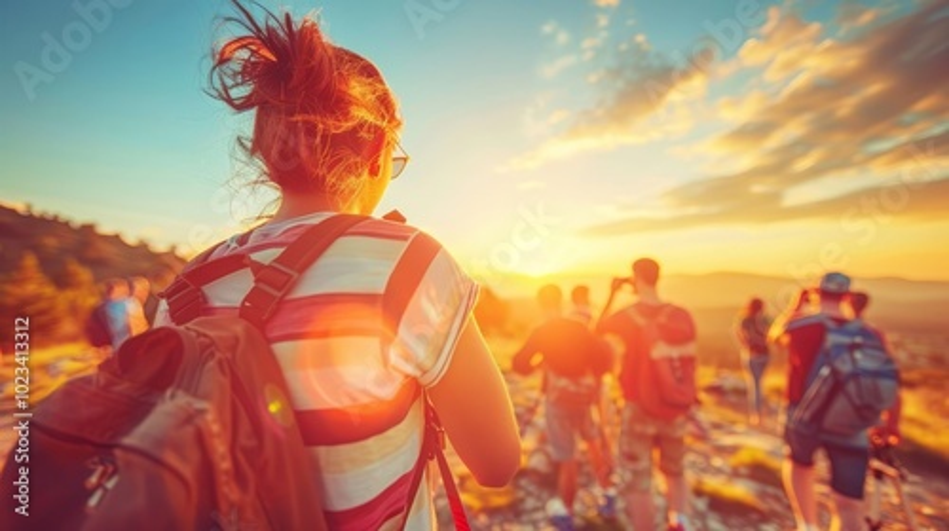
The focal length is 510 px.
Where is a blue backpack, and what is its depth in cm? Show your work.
Pixel: (847, 384)
Edges: (822, 433), (872, 330)
Size in the image = sqrt((872 - 822)^2 + (433 - 330)^2) = 114 px
Real size: about 55.8 cm
Depth = focal length * real size / size in the image = 510 * 55.8 / 114 = 249.6 cm
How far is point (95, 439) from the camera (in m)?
0.658
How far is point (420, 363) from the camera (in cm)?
84.0
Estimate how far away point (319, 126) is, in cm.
91.9
